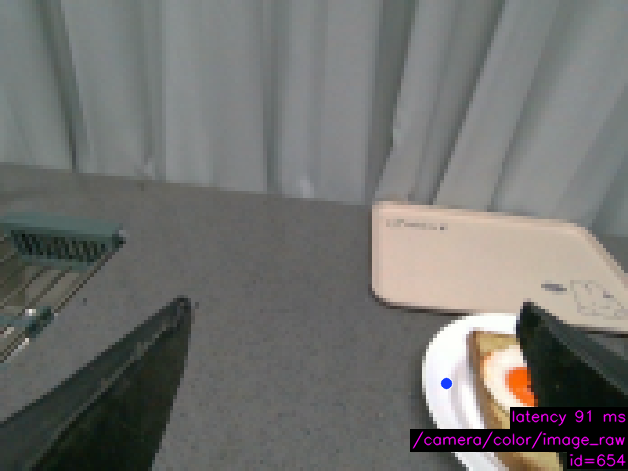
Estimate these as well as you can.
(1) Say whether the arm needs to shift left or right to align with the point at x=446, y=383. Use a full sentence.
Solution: Compared with the jaws, the point at x=446, y=383 is off to the right.
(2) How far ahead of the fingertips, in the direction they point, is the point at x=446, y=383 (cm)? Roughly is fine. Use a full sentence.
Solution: Along the gripper's pointing direction, the point at x=446, y=383 lies ahead of the fingertips by 18 centimetres.
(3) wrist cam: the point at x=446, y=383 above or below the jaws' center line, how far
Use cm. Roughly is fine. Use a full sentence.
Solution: The up/down offset of the point at x=446, y=383 from the tool axis, in the tool frame, is 24 centimetres down.
